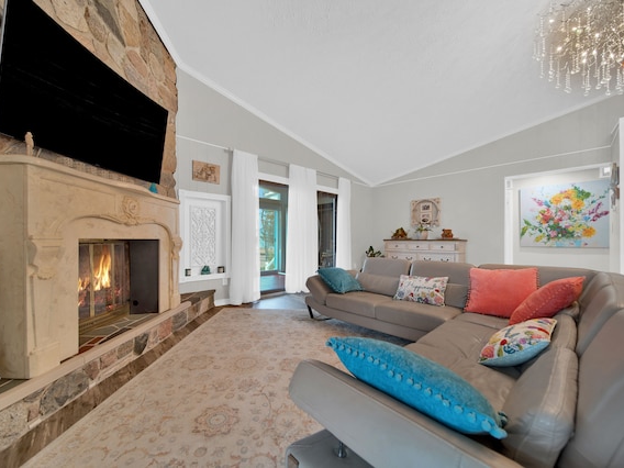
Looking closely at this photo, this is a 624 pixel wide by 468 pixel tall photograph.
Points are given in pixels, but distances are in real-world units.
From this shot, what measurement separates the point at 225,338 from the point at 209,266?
1499mm

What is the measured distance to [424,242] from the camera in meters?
5.58

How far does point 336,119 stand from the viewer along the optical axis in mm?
4429

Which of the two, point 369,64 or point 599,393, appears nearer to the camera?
point 599,393

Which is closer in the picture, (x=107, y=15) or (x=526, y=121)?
(x=107, y=15)

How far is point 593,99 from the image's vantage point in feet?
13.7

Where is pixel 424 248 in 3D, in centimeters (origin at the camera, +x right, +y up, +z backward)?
(228, -30, -561)

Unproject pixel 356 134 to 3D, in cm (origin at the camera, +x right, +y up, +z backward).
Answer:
(78, 177, -485)

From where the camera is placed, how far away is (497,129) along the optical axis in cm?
481

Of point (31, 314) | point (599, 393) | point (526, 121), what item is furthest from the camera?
point (526, 121)

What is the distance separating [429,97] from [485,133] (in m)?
1.78

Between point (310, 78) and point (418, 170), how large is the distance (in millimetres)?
3486

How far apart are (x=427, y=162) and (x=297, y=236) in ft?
10.6

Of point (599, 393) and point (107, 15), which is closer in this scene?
point (599, 393)

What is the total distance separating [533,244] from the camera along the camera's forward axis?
5.00 metres

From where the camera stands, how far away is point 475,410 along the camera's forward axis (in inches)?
25.3

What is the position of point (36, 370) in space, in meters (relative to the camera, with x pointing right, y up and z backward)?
(-1.54, -0.76, -1.46)

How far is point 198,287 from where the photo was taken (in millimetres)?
3817

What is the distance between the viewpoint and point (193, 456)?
51.4 inches

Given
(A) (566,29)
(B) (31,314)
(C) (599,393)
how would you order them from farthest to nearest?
(A) (566,29) → (B) (31,314) → (C) (599,393)

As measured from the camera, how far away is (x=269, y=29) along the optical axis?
9.34ft

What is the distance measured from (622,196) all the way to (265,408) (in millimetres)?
4692

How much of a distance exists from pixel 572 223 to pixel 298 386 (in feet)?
19.1
